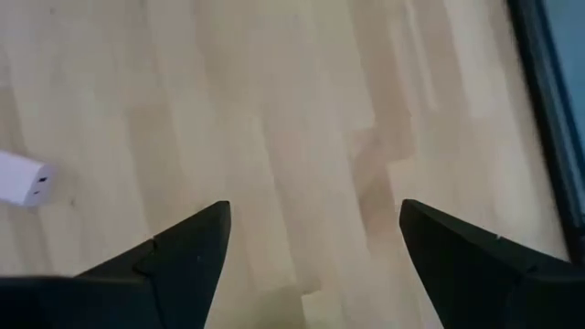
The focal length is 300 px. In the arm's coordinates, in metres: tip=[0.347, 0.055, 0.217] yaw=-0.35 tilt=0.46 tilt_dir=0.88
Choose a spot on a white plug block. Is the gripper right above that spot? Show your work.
White plug block: pixel (25, 174)
Where the gripper would land: (267, 195)
Offset right in the image ≈ -0.224 m
Offset up in the image ≈ 0.021 m
Image right, in the arm's axes = (cos(yaw), sin(yaw)) = (cos(-0.35), sin(-0.35)) = (0.939, -0.343)
Image up, in the arm's axes = (-sin(yaw), cos(yaw)) = (0.343, 0.939)
Move = offset right * image right + offset up * image up = -0.224 * (0.939, -0.343) + 0.021 * (0.343, 0.939) = (-0.203, 0.097) m
Goal = tip + move = (0.347, 0.055) + (-0.203, 0.097) = (0.144, 0.152) m
Distance to move = sqrt((-0.203)^2 + 0.097^2) = 0.225 m
Lined up (within 0.02 m)? 0.225 >= 0.02, so no
